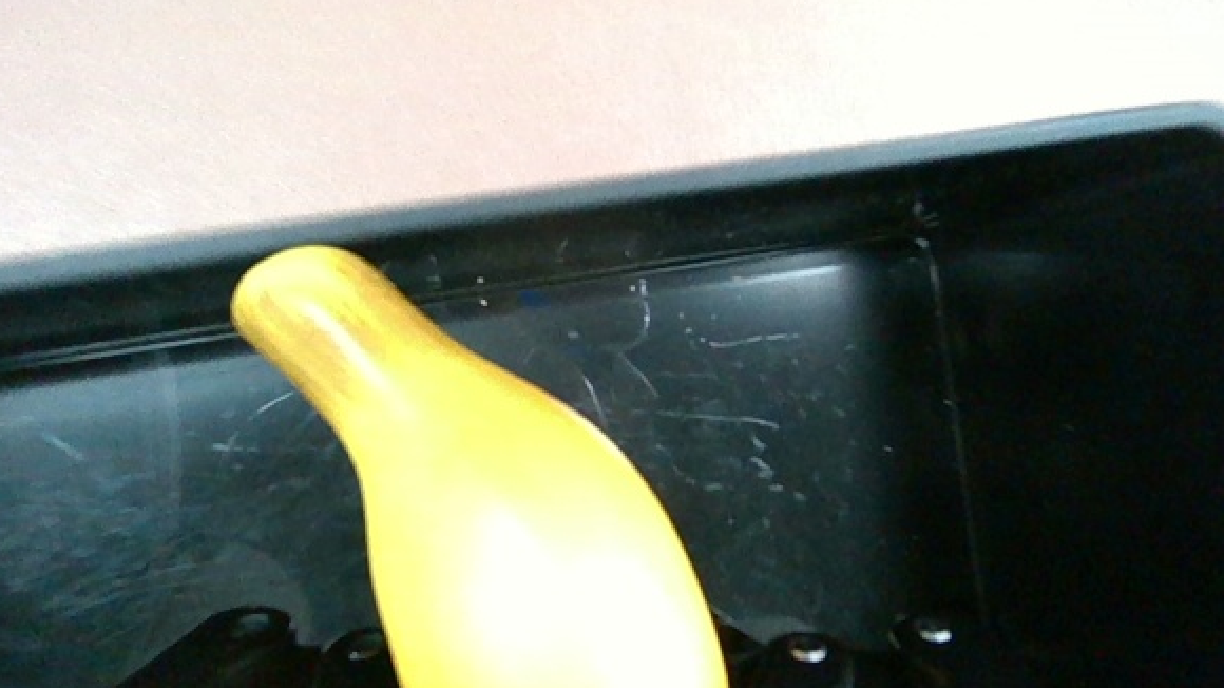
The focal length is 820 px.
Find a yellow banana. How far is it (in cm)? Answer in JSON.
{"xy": [541, 606], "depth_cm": 9.9}
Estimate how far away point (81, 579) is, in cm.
19.4
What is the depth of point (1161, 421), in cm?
16.3
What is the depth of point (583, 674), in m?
0.098
